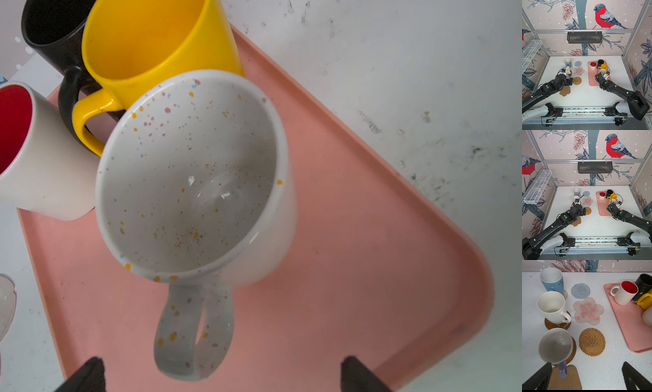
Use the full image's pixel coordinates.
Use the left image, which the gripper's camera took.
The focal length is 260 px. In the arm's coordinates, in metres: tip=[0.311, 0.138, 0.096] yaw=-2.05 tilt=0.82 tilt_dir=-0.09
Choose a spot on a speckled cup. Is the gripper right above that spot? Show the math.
Speckled cup: at (194, 173)
Where the gripper would land: (269, 338)
Error right in the image ≈ -0.041 m
Error up in the image ≈ 0.104 m
Image right, in the arm's axes = (cos(yaw), sin(yaw)) = (cos(-2.05), sin(-2.05)) = (-0.461, -0.887)
Image up, in the arm's axes = (-sin(yaw), cos(yaw)) = (0.887, -0.461)
Move = error right · image right + error up · image up = -0.041 · (-0.461, -0.887) + 0.104 · (0.887, -0.461) = (0.111, -0.012) m
Target = tip + move = (0.311, 0.138) + (0.111, -0.012) = (0.422, 0.126) m
Length of the move = √(0.111² + (-0.012)²) = 0.112 m
Lined up (within 0.02 m)? 0.112 ≥ 0.02, so no
